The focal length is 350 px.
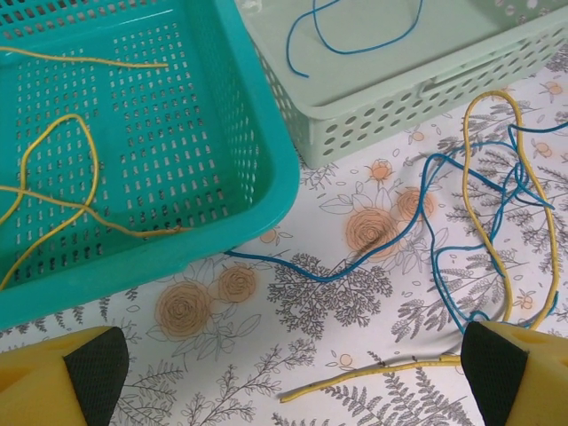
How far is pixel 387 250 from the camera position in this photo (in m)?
0.252

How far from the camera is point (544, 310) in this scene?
0.743 ft

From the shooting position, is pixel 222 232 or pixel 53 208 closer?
pixel 222 232

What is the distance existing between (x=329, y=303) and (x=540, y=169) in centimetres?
20.0

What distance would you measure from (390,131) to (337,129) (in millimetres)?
66

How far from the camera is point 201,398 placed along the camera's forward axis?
219 mm

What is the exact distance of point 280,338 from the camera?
23.2 centimetres

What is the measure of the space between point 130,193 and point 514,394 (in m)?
0.276

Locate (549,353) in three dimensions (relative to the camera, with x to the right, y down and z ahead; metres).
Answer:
(0.054, 0.029, 0.071)

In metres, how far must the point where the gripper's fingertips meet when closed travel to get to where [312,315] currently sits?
0.148

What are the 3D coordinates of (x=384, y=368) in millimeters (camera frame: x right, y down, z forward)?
(62, 99, 220)

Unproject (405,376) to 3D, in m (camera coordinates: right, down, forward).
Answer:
(0.075, 0.104, 0.218)

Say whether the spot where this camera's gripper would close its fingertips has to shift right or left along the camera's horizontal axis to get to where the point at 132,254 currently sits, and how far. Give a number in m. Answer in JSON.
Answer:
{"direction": "left", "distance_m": 0.068}

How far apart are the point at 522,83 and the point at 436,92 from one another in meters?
0.119

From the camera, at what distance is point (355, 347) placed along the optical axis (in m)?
0.227

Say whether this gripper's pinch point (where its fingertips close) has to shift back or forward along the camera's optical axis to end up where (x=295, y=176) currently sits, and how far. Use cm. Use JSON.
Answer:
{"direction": "forward", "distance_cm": 6.7}

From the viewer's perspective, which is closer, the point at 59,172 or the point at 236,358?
the point at 236,358

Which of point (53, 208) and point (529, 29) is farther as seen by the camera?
point (53, 208)

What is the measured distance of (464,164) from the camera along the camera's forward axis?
275mm

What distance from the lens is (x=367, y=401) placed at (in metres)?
0.213

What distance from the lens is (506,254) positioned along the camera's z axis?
24.6cm

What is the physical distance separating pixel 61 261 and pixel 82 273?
140 mm

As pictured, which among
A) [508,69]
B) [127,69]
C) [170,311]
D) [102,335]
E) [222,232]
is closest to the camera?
[102,335]

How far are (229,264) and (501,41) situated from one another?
0.236m

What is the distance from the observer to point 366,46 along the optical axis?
0.334m

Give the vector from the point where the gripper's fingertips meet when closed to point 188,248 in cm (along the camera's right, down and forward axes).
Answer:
(-4.4, -1.9, 5.5)

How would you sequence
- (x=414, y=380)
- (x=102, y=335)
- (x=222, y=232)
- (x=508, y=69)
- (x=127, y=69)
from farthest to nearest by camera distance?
(x=127, y=69)
(x=508, y=69)
(x=414, y=380)
(x=222, y=232)
(x=102, y=335)
